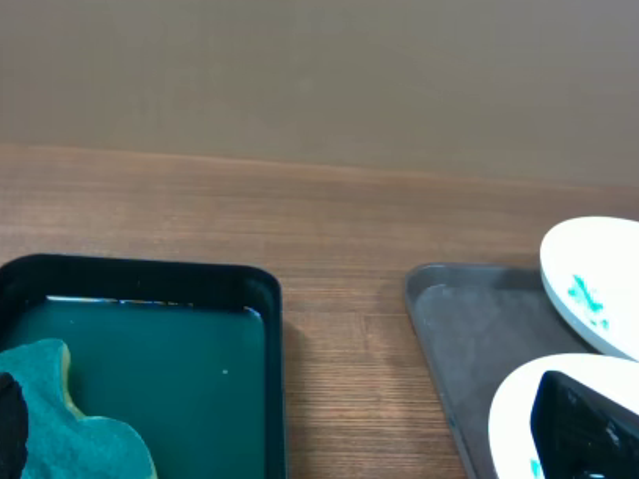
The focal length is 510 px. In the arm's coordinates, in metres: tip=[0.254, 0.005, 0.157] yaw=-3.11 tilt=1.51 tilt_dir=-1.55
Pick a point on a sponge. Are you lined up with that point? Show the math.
Sponge: pixel (88, 462)
Where the gripper would land if lowered vertically: below the image
Gap right in the image ≈ -0.073 m
Gap up in the image ≈ 0.076 m
Image right, in the arm's axes = (cos(yaw), sin(yaw)) = (cos(-3.11), sin(-3.11)) = (-1.000, -0.032)
Image up, in the arm's axes = (-sin(yaw), cos(yaw)) = (0.032, -1.000)
Move = gap right × image right + gap up × image up = -0.073 × (-1.000, -0.032) + 0.076 × (0.032, -1.000) = (0.075, -0.074) m
Goal = tip + move = (0.254, 0.005) + (0.075, -0.074) = (0.329, -0.069) m
Distance to move = √(0.075² + (-0.074)²) = 0.105 m
Lined up (within 0.02 m)? 0.105 ≥ 0.02, so no
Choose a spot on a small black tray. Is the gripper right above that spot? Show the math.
Small black tray: pixel (201, 307)
Where the gripper would land if lowered vertically: below the image
Gap right in the image ≈ -0.040 m
Gap up in the image ≈ 0.217 m
Image right, in the arm's axes = (cos(yaw), sin(yaw)) = (cos(-3.11), sin(-3.11)) = (-1.000, -0.032)
Image up, in the arm's axes = (-sin(yaw), cos(yaw)) = (0.032, -1.000)
Move = gap right × image right + gap up × image up = -0.040 × (-1.000, -0.032) + 0.217 × (0.032, -1.000) = (0.047, -0.216) m
Goal = tip + move = (0.254, 0.005) + (0.047, -0.216) = (0.301, -0.211) m
Distance to move = √(0.047² + (-0.216)²) = 0.221 m
Lined up (within 0.02 m)? 0.221 ≥ 0.02, so no
